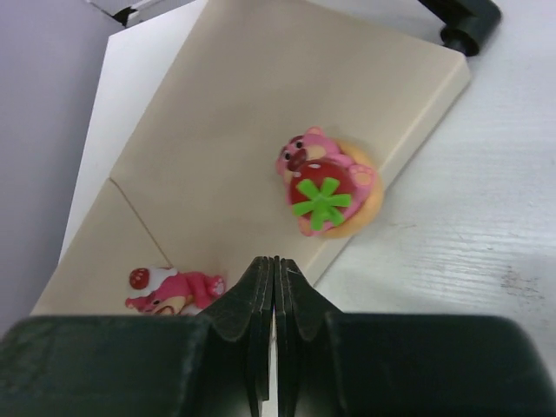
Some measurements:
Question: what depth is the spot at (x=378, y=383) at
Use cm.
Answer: 2.9 cm.

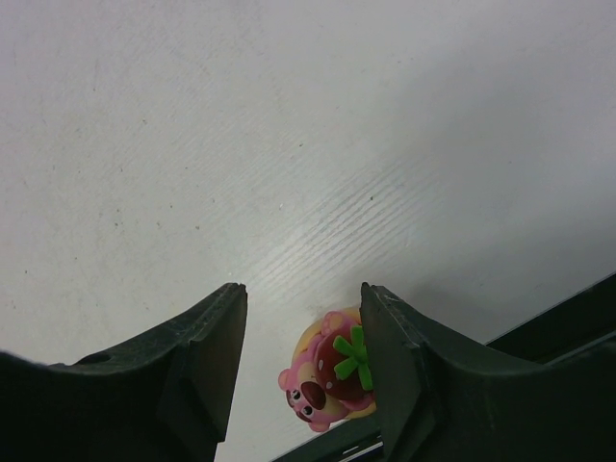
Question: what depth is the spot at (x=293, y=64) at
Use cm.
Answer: 21.8 cm.

